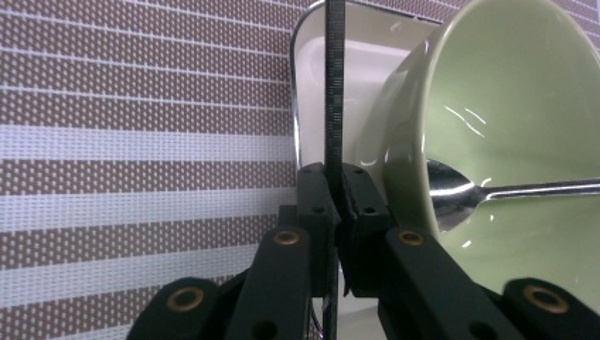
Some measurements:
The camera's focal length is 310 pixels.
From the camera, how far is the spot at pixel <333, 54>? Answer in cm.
8.8cm

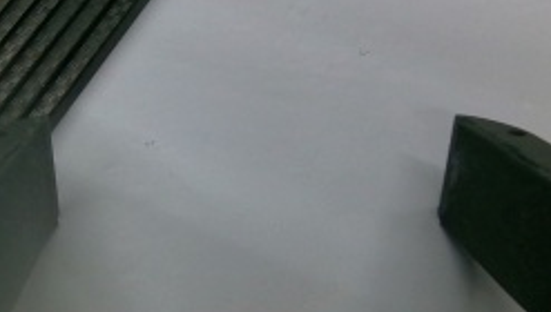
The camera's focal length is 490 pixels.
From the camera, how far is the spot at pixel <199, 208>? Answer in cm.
10.2cm

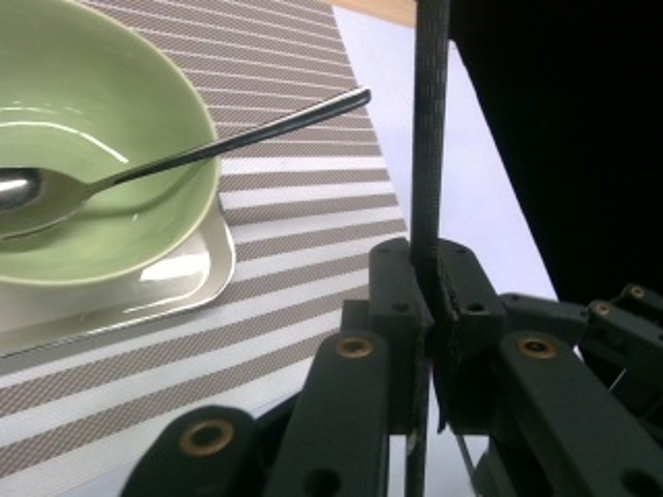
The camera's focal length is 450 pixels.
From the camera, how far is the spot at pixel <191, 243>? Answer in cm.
25.9cm

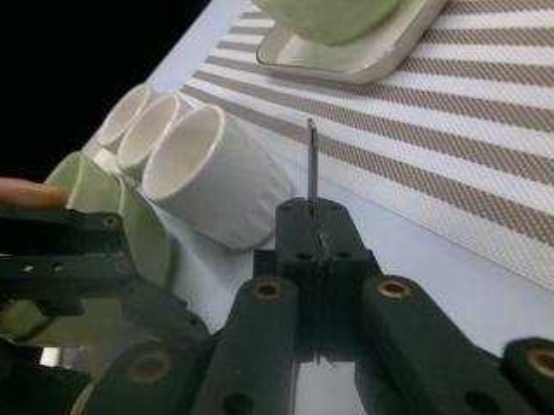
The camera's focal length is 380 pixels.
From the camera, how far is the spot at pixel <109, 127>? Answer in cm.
32.1cm

